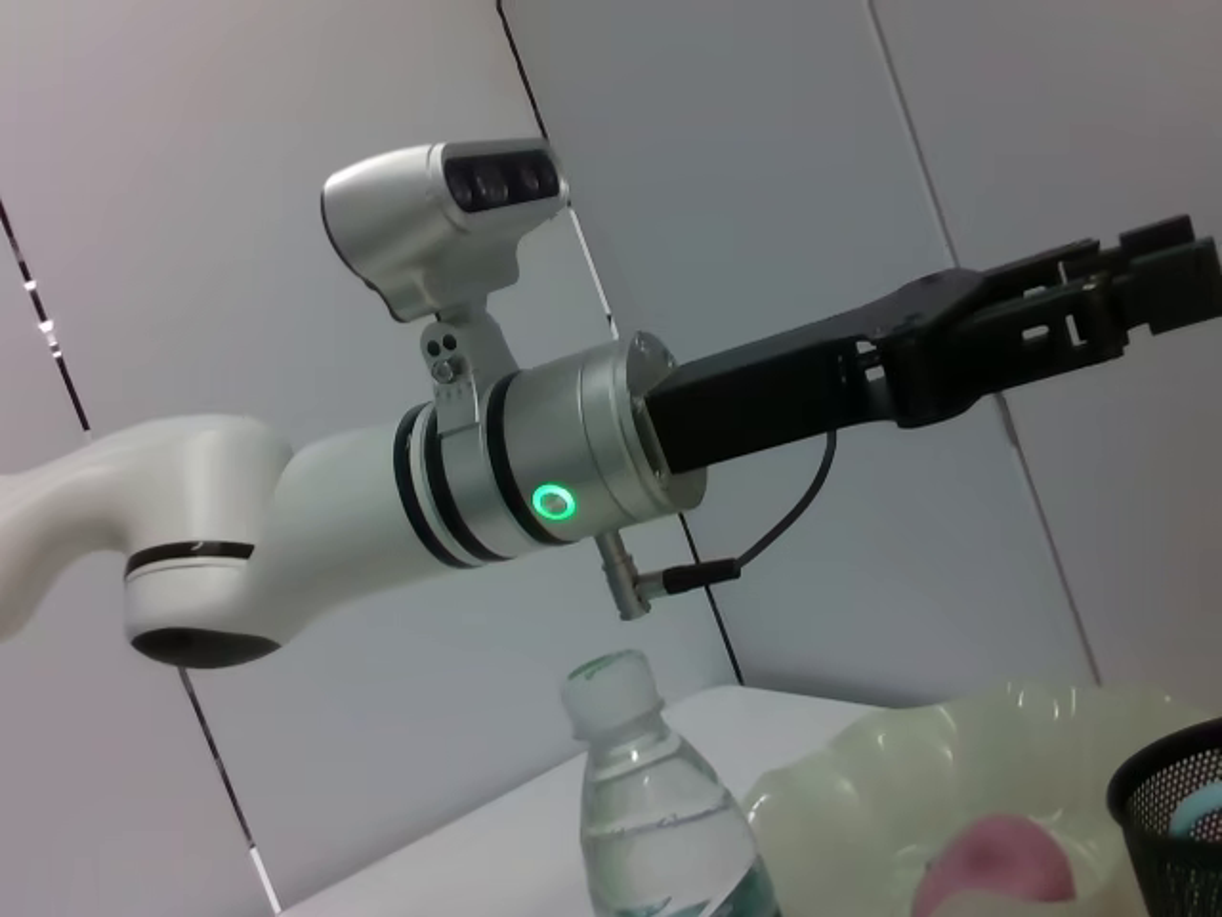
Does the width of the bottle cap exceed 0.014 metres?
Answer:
yes
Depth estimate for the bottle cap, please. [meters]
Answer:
0.381 metres
